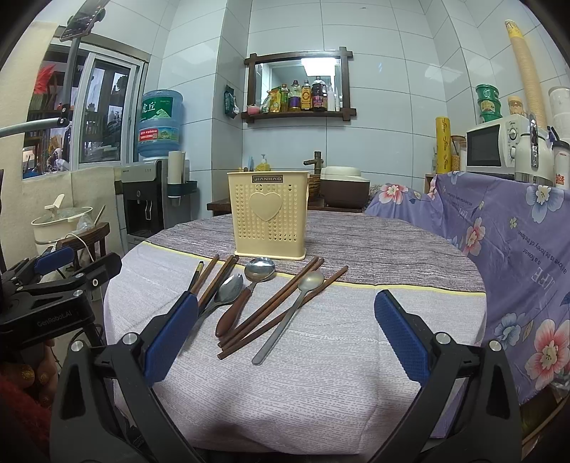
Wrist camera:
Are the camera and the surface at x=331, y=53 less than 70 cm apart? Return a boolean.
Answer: False
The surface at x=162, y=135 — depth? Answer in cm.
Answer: 94.9 cm.
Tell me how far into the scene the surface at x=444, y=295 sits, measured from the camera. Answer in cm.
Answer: 23.6 cm.
